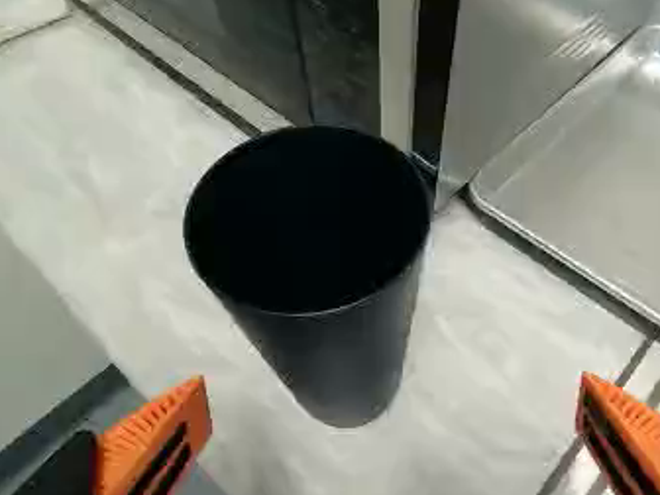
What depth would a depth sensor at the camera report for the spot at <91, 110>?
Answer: 19.6 in
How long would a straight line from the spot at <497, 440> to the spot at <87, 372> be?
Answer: 47.1 in
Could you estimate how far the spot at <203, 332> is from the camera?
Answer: 13.4 in
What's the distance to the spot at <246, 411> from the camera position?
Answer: 11.9 in
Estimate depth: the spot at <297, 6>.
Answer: 10.4 in
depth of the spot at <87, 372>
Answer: 48.2 in
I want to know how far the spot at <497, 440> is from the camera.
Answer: 10.6 in
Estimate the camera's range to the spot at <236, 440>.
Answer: 11.5 in
